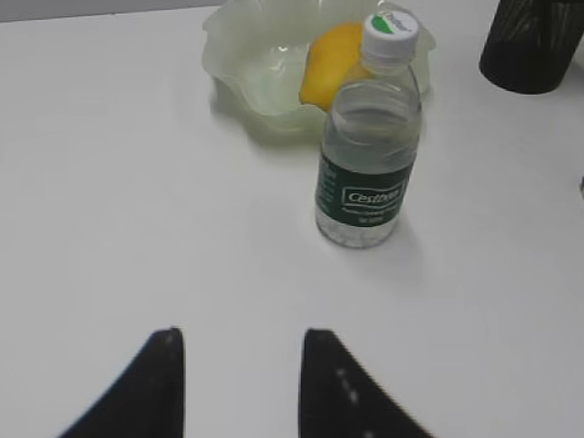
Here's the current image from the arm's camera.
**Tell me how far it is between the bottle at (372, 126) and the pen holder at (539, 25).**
Approx. 0.27 m.

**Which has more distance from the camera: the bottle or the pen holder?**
The pen holder.

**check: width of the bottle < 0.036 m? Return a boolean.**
False

